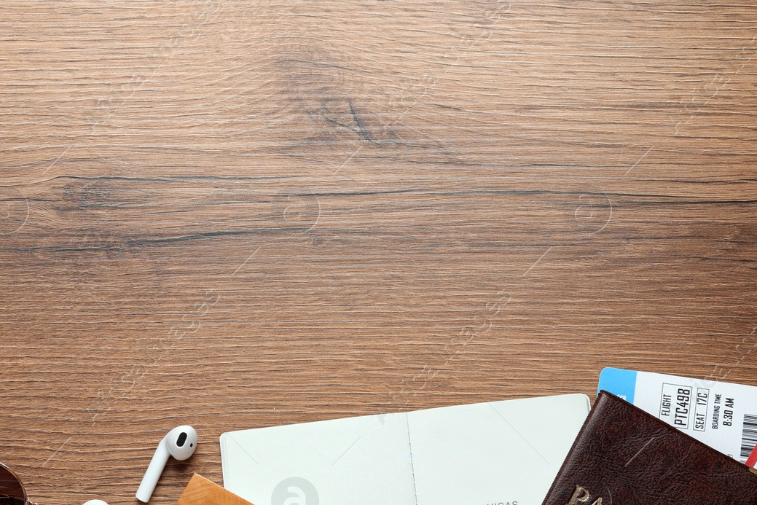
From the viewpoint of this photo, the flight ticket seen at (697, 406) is 40 cm away.
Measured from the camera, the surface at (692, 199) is 42 cm away.
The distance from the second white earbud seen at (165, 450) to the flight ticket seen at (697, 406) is 26 cm.
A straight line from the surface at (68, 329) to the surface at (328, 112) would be 17 cm long.
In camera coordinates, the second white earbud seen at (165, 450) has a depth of 39 cm.
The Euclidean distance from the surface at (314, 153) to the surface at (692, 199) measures 19 cm.
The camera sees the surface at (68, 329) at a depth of 40 cm.
